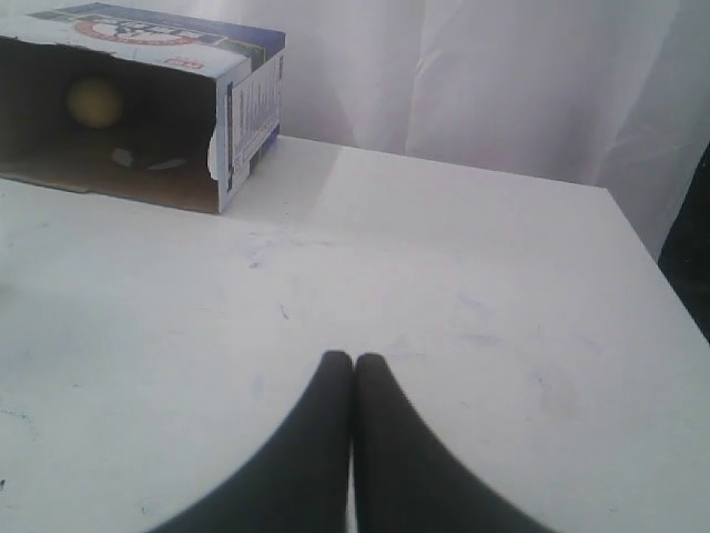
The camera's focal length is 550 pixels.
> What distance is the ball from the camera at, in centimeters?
63.5
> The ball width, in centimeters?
6.1
